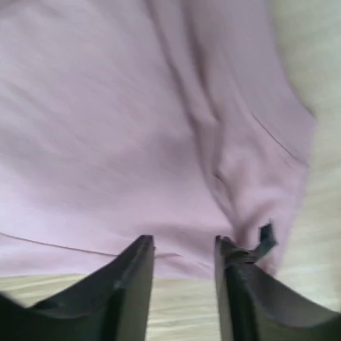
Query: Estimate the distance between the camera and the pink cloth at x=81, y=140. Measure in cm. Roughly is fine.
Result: About 21 centimetres
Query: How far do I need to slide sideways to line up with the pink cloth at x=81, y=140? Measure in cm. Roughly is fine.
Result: Left 6 centimetres
